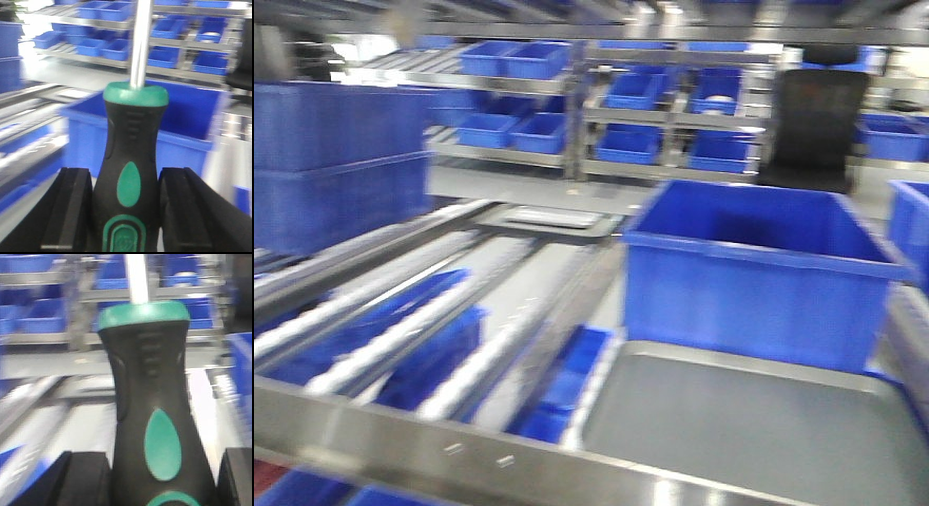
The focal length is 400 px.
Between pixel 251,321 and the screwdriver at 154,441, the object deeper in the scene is pixel 251,321.
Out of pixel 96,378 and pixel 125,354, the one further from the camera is pixel 96,378.
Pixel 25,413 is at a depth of 104.0 cm.
